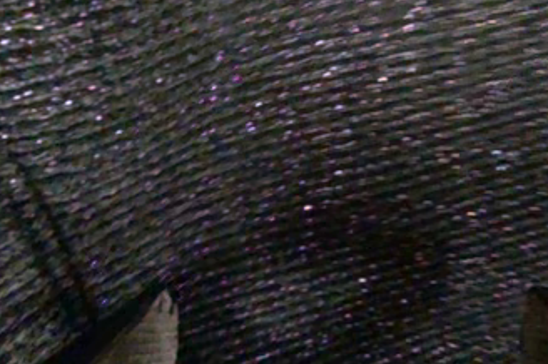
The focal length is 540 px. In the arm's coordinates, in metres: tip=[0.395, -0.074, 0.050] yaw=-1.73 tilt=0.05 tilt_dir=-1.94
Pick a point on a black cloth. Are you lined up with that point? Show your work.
Black cloth: at (350, 72)
Going straight down, the gripper lands at: (343, 227)
Error right in the image ≈ 0.001 m
Error up in the image ≈ 0.032 m
Image right, in the arm's axes = (cos(yaw), sin(yaw)) = (cos(-1.73), sin(-1.73)) = (-0.159, -0.987)
Image up, in the arm's axes = (-sin(yaw), cos(yaw)) = (0.987, -0.159)
Move = error right × image right + error up × image up = 0.001 × (-0.159, -0.987) + 0.032 × (0.987, -0.159) = (0.031, -0.006) m
Target = tip + move = (0.395, -0.074) + (0.031, -0.006) = (0.426, -0.080) m
Distance to move = √(0.031² + (-0.006)²) = 0.032 m
Lined up (within 0.02 m)? 0.032 ≥ 0.02, so no
